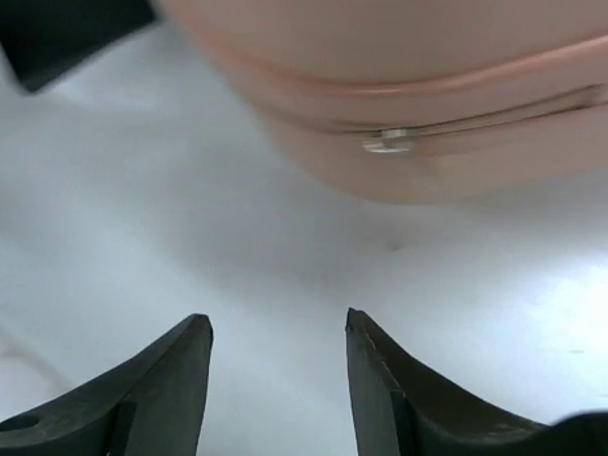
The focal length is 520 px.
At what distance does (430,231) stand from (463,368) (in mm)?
70

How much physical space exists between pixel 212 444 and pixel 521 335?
162 mm

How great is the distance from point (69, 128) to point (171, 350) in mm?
284

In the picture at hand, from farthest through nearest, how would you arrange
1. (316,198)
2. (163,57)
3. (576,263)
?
(163,57)
(316,198)
(576,263)

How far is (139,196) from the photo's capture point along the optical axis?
317 mm

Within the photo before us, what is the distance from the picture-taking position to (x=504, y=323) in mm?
249

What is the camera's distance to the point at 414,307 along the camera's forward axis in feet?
0.856

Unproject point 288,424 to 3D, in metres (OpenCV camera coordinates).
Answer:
(-0.008, 0.098, 0.256)

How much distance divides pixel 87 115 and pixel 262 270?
16.7cm

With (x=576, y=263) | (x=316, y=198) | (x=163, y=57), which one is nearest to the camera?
(x=576, y=263)

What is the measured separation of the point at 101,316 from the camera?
11.70 inches

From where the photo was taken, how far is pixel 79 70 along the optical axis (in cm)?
36.0

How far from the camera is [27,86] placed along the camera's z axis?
250mm

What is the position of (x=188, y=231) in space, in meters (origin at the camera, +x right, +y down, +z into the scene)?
(-0.067, 0.002, 0.302)

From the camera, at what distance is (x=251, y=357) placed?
0.888ft

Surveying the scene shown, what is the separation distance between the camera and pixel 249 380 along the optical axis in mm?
267

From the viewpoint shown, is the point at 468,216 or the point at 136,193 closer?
the point at 468,216

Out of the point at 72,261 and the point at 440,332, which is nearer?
the point at 440,332

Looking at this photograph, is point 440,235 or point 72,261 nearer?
point 440,235

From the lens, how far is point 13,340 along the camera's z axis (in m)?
0.304

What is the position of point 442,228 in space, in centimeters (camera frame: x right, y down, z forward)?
(7.1, 0.0, 27.1)

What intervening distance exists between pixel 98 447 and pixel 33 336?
27.4 cm

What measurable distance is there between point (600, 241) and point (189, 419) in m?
0.219
